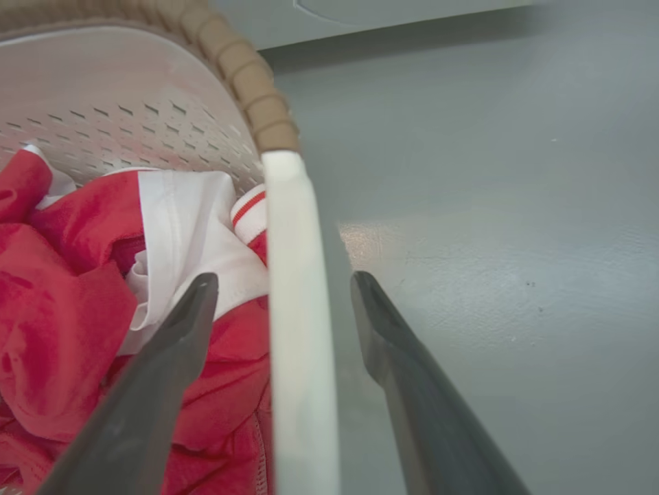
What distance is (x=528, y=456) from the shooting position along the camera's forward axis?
0.174 meters

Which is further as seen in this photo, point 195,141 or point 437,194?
point 437,194

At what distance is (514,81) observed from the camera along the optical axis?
216mm

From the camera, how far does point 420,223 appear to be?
208mm

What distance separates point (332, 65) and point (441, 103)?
2.98 inches

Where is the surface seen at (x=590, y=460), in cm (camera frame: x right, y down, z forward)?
(13.3, 10.8, 17.0)

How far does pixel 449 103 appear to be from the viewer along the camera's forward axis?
0.721ft

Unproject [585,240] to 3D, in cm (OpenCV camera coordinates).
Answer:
(13.8, -0.3, 19.4)

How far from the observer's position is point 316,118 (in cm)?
23.1

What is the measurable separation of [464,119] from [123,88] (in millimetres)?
185

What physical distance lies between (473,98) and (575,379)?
168 mm

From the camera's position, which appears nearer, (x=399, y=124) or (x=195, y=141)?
(x=195, y=141)

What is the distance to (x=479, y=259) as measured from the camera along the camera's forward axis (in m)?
0.201

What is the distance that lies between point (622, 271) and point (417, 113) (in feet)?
0.468

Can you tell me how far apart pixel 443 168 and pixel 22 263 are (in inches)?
8.78

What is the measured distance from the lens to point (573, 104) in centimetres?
20.8

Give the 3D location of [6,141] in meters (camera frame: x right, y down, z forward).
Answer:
(-0.174, -0.058, 0.166)

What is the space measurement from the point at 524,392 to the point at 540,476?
0.042 m

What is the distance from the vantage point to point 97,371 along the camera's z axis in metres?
0.128

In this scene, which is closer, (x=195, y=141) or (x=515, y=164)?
(x=195, y=141)

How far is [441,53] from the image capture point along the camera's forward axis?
0.742 ft
